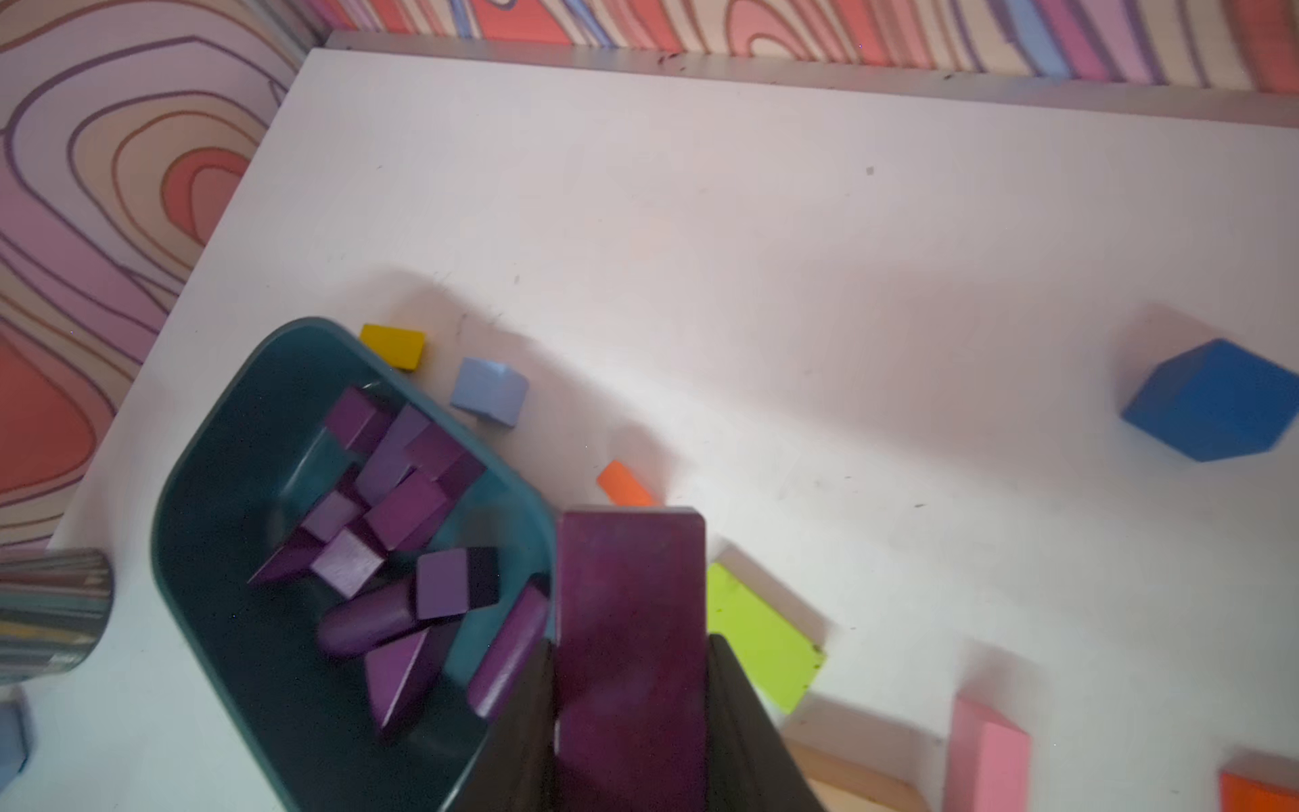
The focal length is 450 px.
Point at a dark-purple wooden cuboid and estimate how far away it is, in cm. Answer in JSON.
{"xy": [457, 576], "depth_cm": 23.8}
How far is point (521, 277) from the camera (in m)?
0.314
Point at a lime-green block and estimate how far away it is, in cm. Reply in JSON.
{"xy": [778, 655], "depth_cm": 20.4}
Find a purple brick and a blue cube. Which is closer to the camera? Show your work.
Purple brick: at (629, 568), depth ≈ 8.9 cm
Blue cube: at (489, 393), depth ≈ 26.3 cm
Comparison: 8.9 < 26.3
Answer: purple brick
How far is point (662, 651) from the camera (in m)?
0.087
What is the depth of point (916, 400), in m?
0.229
